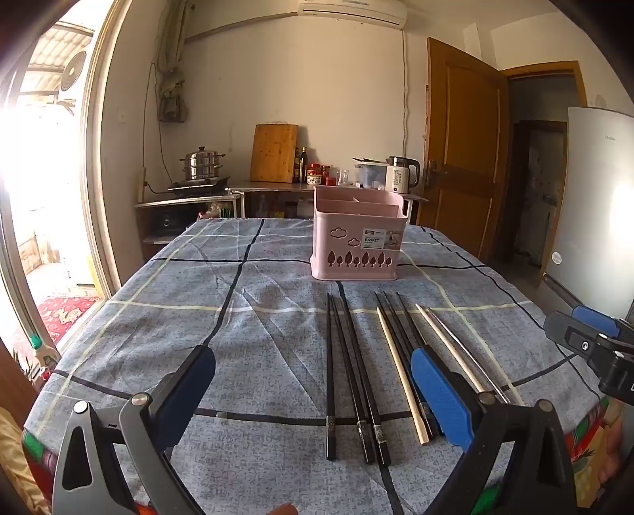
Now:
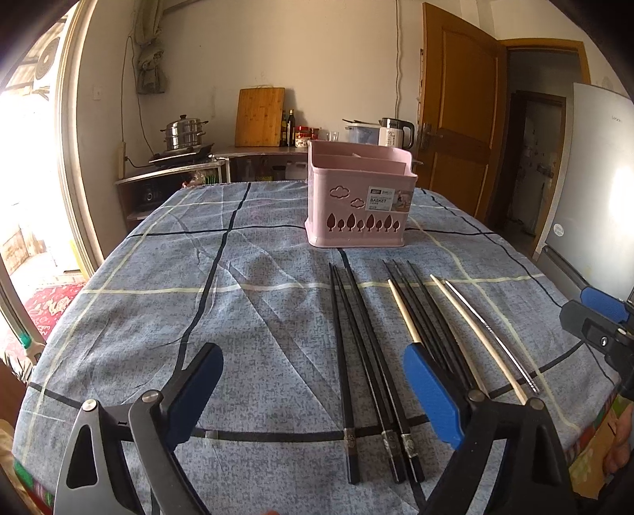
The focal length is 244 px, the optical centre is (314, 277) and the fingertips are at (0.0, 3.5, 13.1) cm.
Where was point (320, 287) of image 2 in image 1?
[318, 312]
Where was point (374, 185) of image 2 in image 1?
[368, 227]
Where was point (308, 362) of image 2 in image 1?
[303, 367]
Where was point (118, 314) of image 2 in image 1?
[146, 322]
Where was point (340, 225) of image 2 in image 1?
[339, 261]
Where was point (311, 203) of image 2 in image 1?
[315, 241]
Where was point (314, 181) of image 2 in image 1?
[317, 223]
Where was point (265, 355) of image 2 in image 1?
[269, 361]
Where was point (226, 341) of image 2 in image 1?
[239, 348]
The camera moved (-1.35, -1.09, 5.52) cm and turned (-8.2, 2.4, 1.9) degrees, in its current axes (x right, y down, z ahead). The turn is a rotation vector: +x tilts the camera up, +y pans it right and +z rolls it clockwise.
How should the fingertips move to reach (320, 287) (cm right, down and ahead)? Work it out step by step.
In image 1: (318, 312)
Lens distortion: small
Without the rotation = (318, 312) rotated by (8.2, -2.4, -1.9) degrees = (308, 277)
Disparity in x = 308 - 320 = -12 px
Pixels from centre = 308 - 314 = -6 px
Depth = (focal length · move right - pixels from centre · move ahead) / disparity = (244 · (-1.35) - (-6) · 5.52) / (-12) = (-329.4 - (-33.12)) / (-12) = -296.28 / (-12) = 24.7 cm
Right of the camera = (x - centre x) · depth / focal length = (320 - 314) · 24.7 / 244 = 0.6 cm
Down from the camera = (y - centre y) · depth / focal length = (287 - 277) · 24.7 / 244 = 1.0 cm
From the fingertips = (right, down, depth) - fingertips = (0.6, 1.0, 24.7) - (0.0, 3.5, 13.1) = (0.6, -2.5, 11.6) cm
Is that point where the fingertips would close? no
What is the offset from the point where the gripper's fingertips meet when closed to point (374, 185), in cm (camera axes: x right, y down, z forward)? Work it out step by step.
In image 1: (368, 227)
Lens distortion: too large to triangulate
Estimated depth ≈ 29.5 cm
Right of the camera ≈ 7.8 cm
Down from the camera ≈ -11.9 cm
From the fingertips = (right, down, depth) - fingertips = (7.8, -11.9, 29.5) - (0.0, 3.5, 13.1) = (7.8, -15.4, 16.4) cm
Is that point where the fingertips would close? no
